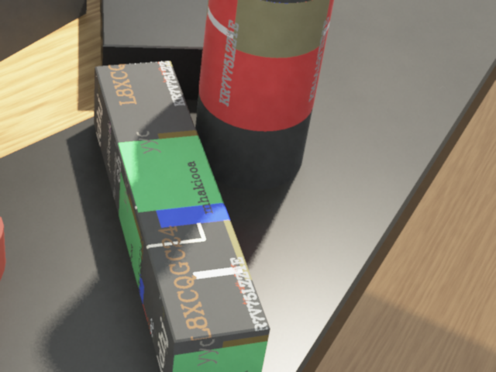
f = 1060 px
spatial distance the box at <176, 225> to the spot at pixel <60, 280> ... 6.5 centimeters
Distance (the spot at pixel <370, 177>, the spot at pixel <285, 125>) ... 6.9 centimeters
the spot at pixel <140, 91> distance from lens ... 54.0 centimeters
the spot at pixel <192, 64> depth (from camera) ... 58.6 centimeters
